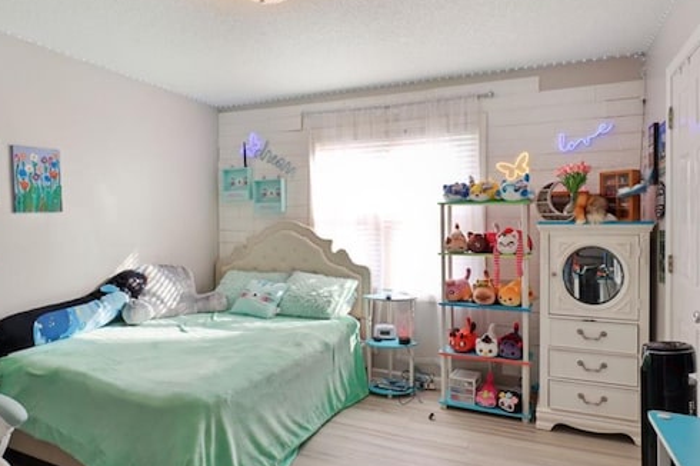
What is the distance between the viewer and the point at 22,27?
2.63 meters

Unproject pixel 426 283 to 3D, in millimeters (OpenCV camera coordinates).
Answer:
(622, 418, 3901)

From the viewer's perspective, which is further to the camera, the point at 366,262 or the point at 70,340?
the point at 366,262

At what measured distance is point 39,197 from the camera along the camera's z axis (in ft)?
9.55

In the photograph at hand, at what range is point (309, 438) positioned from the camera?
9.49 ft

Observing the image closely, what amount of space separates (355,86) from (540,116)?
1475 mm

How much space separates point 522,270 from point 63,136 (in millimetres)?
3268

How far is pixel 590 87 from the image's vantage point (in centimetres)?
343

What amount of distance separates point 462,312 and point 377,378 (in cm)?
91

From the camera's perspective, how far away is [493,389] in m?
3.36

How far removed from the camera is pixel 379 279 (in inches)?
159

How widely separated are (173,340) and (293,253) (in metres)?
1.50

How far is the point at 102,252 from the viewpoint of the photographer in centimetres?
340

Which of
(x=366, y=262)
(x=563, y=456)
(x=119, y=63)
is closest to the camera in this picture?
(x=563, y=456)

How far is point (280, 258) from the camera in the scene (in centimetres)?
422

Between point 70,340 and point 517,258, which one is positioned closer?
point 70,340

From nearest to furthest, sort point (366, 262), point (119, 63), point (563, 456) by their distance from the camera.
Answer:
point (563, 456) < point (119, 63) < point (366, 262)

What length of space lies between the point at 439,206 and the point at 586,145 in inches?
43.5

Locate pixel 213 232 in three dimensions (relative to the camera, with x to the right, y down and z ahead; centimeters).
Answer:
(-137, -1, 461)

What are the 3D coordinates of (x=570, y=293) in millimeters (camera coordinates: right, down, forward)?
(1411, 391, 3099)

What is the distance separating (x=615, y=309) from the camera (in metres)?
2.99

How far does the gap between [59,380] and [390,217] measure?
2.65m
